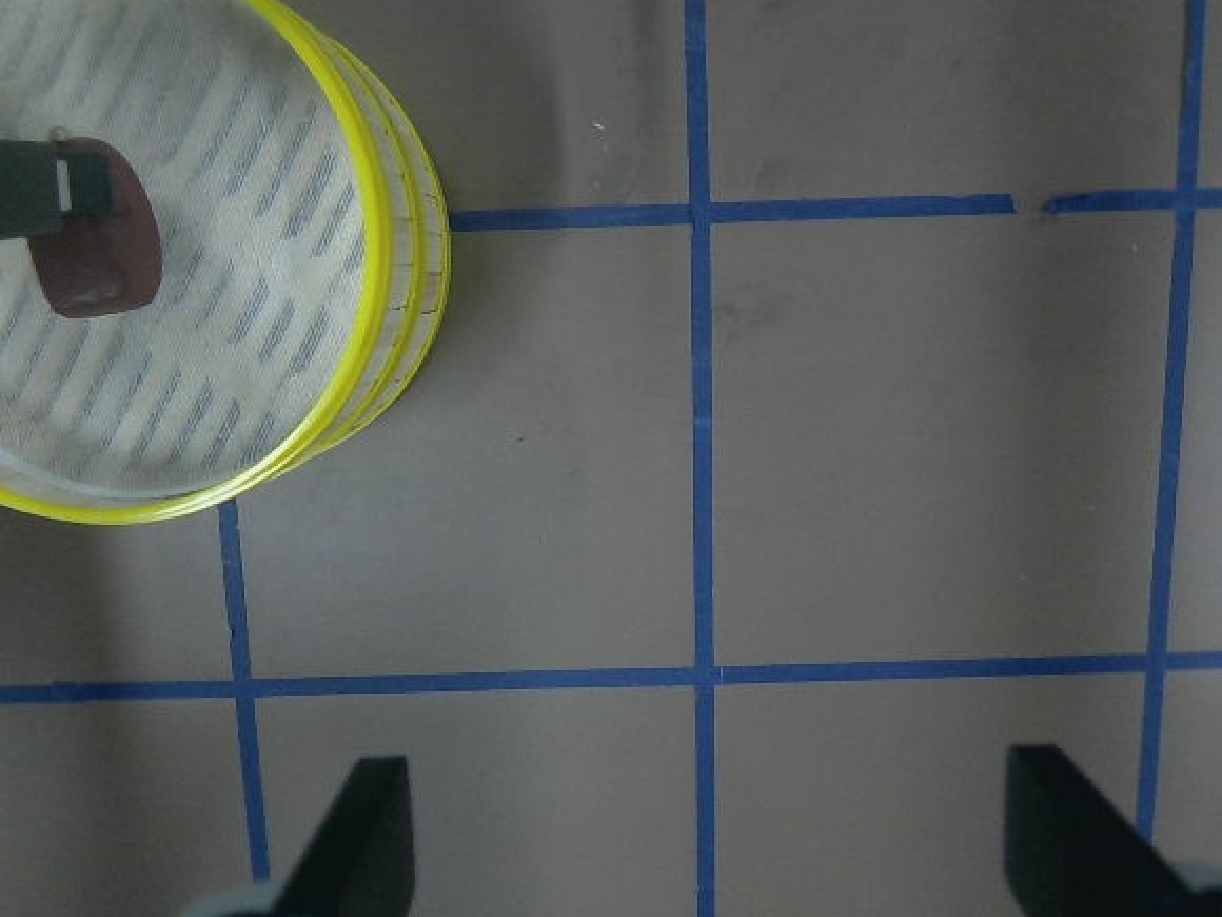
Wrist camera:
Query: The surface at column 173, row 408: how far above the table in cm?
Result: 8.8 cm
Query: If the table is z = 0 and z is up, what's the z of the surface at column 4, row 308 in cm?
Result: 8.7 cm
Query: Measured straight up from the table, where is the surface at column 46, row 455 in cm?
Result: 9.0 cm
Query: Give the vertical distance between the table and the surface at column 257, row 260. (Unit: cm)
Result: 8.7 cm
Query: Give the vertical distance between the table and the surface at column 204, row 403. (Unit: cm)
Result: 8.8 cm
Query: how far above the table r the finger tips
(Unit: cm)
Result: 33.4 cm
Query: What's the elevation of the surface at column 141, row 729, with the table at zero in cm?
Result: 0.0 cm
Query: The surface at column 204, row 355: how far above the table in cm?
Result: 8.8 cm
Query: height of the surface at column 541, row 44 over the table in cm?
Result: 0.0 cm
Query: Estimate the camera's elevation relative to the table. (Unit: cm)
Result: 48.2 cm
